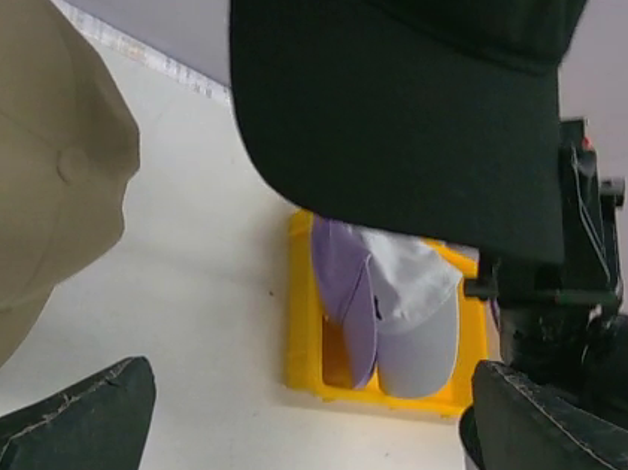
Would choosing the brim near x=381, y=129 be an error if the request was for whichever of the brim and the tan hat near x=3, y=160 is further right in the image?
A) yes
B) no
B

If the gripper were directly over the brim but should be over the tan hat, which way should it shift to correct the error, left or right?
A) right
B) left
B

